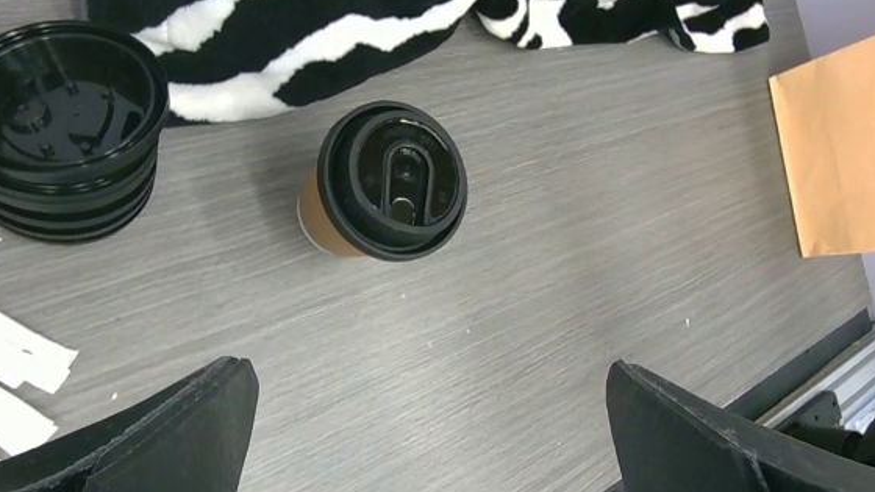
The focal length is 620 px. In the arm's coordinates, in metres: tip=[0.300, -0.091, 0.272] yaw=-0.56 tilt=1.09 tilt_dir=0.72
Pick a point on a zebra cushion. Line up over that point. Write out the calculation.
Zebra cushion: at (266, 14)
Where the gripper would land: (225, 376)
Error right in the image ≈ 0.001 m
Error up in the image ≈ 0.202 m
Image right, in the arm's axes = (cos(yaw), sin(yaw)) = (cos(-0.56), sin(-0.56)) = (0.847, -0.531)
Image up, in the arm's axes = (-sin(yaw), cos(yaw)) = (0.531, 0.847)
Move = error right × image right + error up × image up = 0.001 × (0.847, -0.531) + 0.202 × (0.531, 0.847) = (0.108, 0.171) m
Goal = tip + move = (0.300, -0.091) + (0.108, 0.171) = (0.408, 0.080) m
Length of the move = √(0.108² + 0.171²) = 0.202 m
Already lined up (within 0.02 m)? 0.202 ≥ 0.02, so no
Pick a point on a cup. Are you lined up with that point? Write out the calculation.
Cup: at (385, 191)
Where the gripper would land: (225, 376)
Error right in the image ≈ 0.057 m
Error up in the image ≈ 0.096 m
Image right, in the arm's axes = (cos(yaw), sin(yaw)) = (cos(-0.56), sin(-0.56)) = (0.847, -0.531)
Image up, in the arm's axes = (-sin(yaw), cos(yaw)) = (0.531, 0.847)
Move = error right × image right + error up × image up = 0.057 × (0.847, -0.531) + 0.096 × (0.531, 0.847) = (0.099, 0.051) m
Goal = tip + move = (0.300, -0.091) + (0.099, 0.051) = (0.399, -0.040) m
Length of the move = √(0.099² + 0.051²) = 0.111 m
Lined up (within 0.02 m)? 0.111 ≥ 0.02, so no
